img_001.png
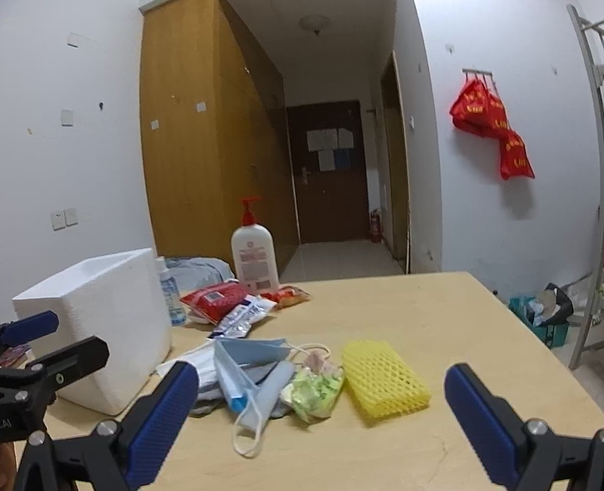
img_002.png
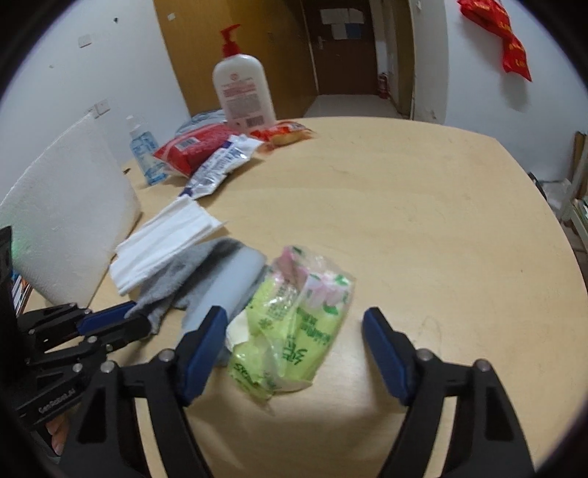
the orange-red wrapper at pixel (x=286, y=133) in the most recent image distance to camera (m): 0.28
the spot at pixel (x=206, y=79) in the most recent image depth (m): 1.20
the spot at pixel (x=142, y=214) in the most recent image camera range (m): 0.26
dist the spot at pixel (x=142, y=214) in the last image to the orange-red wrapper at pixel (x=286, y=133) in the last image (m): 0.23
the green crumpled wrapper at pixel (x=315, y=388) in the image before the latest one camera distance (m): 0.26
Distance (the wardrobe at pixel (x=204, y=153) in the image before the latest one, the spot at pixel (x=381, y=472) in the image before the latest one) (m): 1.86
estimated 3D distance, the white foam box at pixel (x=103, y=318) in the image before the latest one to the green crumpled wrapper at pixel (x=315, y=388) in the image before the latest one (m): 0.25
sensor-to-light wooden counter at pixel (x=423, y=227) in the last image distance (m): 0.16
